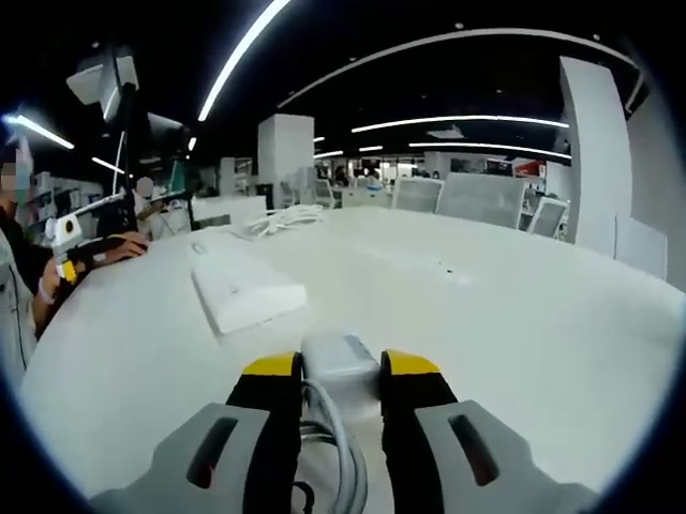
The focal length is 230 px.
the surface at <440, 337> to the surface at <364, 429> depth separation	0.074 metres
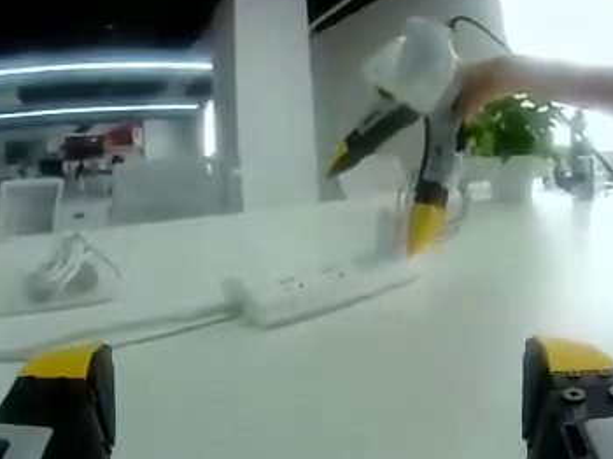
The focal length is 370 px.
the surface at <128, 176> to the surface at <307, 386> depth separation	0.992 metres
